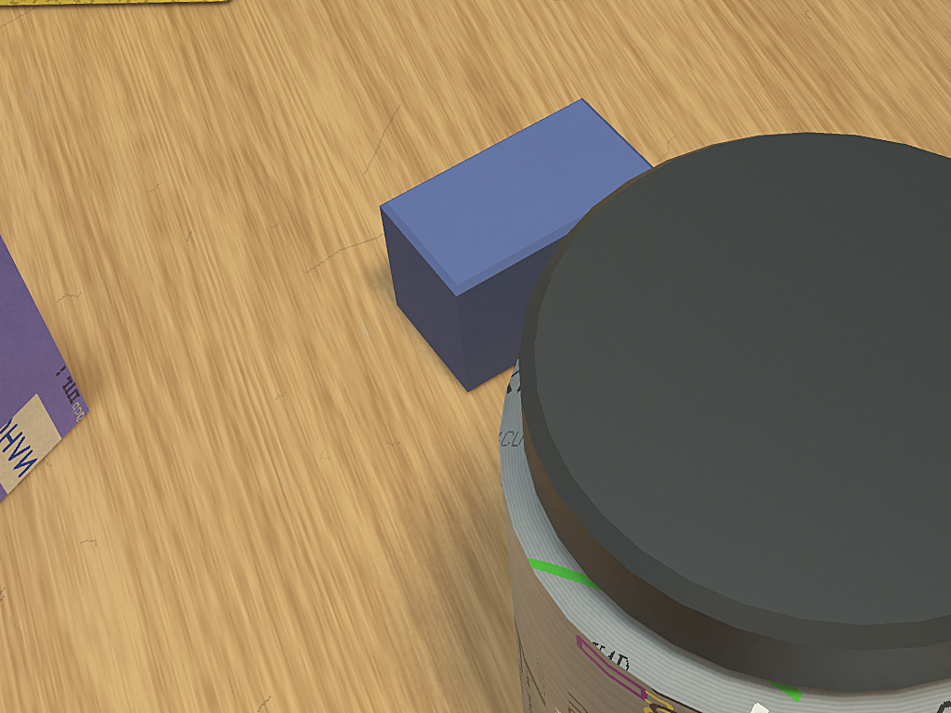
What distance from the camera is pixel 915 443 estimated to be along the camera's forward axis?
16.6 centimetres

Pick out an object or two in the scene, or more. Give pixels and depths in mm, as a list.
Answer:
- block (498, 234): 290 mm

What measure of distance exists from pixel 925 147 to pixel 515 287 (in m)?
0.115

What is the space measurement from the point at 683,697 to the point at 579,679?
21mm

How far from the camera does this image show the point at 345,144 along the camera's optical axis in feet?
1.167

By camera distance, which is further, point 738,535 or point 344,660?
point 344,660

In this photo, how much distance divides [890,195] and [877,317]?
0.065ft

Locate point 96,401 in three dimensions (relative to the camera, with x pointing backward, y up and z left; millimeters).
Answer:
(-316, -10, 82)

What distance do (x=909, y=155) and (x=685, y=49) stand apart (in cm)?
18.3

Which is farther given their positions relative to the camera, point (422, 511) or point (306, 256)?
point (306, 256)

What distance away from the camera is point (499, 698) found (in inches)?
10.71

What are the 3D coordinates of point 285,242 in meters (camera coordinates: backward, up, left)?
(-0.339, 0.026, 0.044)

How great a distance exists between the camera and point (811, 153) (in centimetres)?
19.2

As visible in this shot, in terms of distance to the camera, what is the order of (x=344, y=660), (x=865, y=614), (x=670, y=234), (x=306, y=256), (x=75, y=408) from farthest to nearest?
(x=306, y=256)
(x=75, y=408)
(x=344, y=660)
(x=670, y=234)
(x=865, y=614)

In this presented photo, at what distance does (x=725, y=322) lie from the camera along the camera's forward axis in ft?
0.583

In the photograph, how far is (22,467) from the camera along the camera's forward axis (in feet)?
0.996

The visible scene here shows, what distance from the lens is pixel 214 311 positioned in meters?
0.329

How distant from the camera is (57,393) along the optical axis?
302mm
